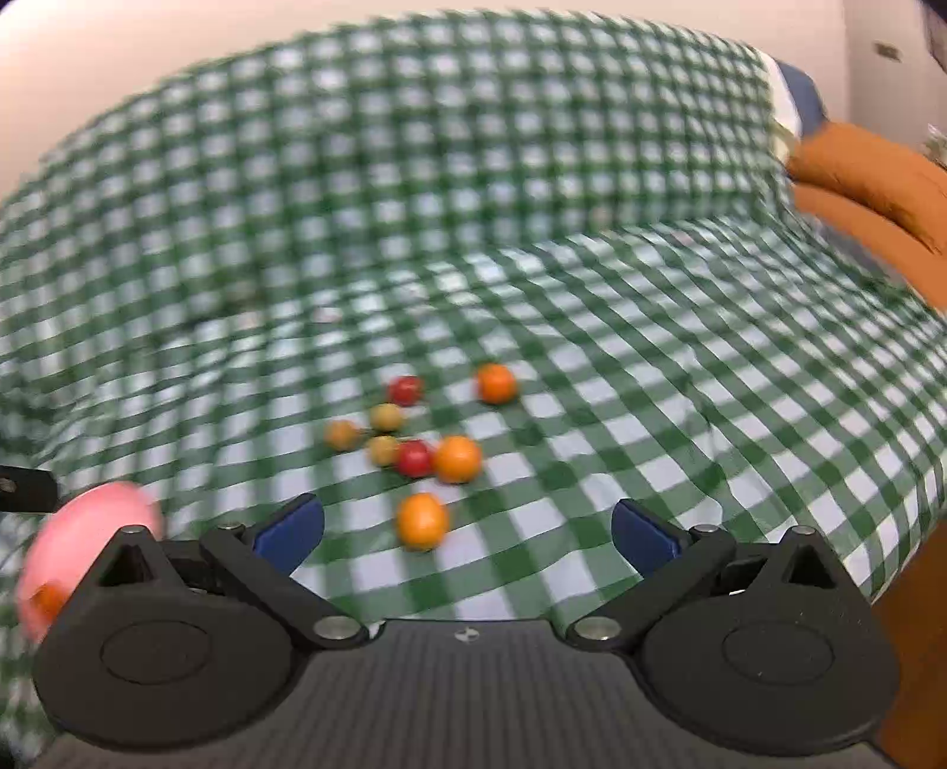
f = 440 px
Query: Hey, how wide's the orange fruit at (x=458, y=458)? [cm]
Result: I'd put it at 3.8cm.
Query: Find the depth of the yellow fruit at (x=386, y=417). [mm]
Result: I'd estimate 407mm.
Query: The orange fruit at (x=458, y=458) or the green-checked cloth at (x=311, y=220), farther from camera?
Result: I think the green-checked cloth.
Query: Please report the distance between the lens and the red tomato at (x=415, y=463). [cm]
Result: Approximately 35.9cm.
